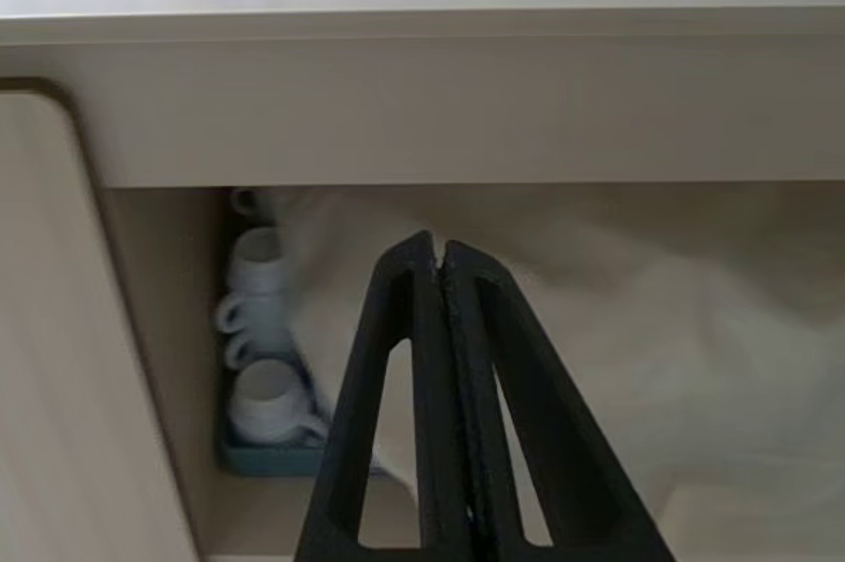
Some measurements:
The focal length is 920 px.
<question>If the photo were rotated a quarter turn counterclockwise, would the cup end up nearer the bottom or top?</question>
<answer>Bottom.</answer>
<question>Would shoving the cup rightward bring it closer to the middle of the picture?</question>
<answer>Yes.</answer>
